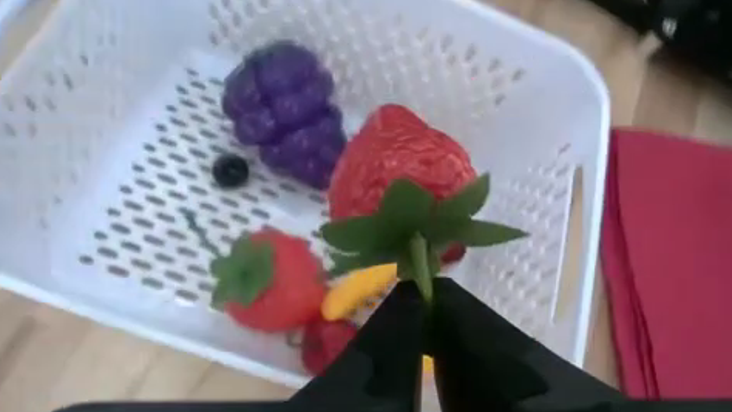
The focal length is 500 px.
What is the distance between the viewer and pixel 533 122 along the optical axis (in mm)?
216

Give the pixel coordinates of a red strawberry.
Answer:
(400, 164)

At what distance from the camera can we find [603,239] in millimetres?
263

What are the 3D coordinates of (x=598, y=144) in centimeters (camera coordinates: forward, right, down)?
(17.8, 8.4, -2.2)

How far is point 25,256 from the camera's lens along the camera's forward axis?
18.5 centimetres

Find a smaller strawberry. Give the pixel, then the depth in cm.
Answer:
[277, 275], 18.5 cm

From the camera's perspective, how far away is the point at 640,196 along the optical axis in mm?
269

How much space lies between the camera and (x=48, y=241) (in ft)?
0.64

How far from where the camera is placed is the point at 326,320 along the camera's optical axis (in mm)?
198

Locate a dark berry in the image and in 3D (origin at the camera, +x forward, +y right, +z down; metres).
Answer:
(232, 172), at (0.224, -0.059, -0.015)

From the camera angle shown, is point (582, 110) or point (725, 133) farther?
point (725, 133)

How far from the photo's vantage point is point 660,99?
318mm

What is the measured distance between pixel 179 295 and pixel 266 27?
0.12 meters

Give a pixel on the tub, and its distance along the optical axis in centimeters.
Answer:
(576,79), 19.3 centimeters

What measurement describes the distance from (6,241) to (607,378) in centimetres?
25.9

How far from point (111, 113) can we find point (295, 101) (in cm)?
8.1

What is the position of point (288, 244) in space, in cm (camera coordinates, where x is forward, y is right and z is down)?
(19.2, -3.0, 1.5)

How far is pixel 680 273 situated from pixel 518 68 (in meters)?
0.15

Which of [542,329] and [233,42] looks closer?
[542,329]

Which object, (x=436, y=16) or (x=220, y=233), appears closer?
(x=436, y=16)

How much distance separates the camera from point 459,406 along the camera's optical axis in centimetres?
8.0
